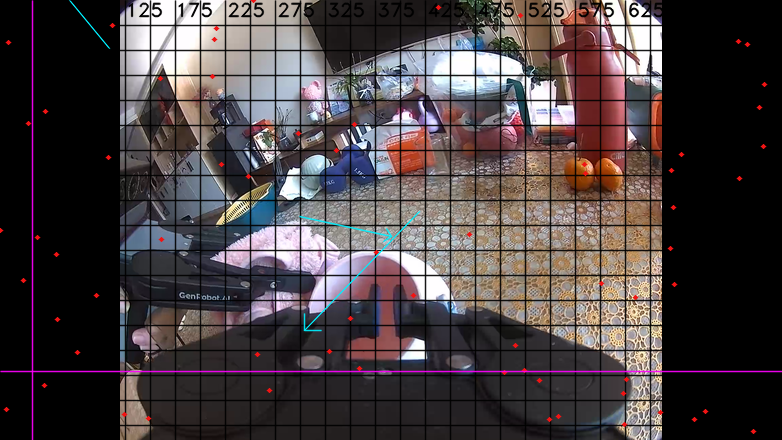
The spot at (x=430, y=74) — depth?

Its depth is about 0.378 m.

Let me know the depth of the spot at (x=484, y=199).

The depth is 0.365 m.

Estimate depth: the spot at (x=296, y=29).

Approximately 1.571 m.

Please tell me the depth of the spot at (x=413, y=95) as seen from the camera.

Roughly 1.505 m from the viewpoint.

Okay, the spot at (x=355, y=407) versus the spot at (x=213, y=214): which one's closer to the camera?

The spot at (x=355, y=407).

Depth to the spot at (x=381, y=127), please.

Depth: 0.501 m.

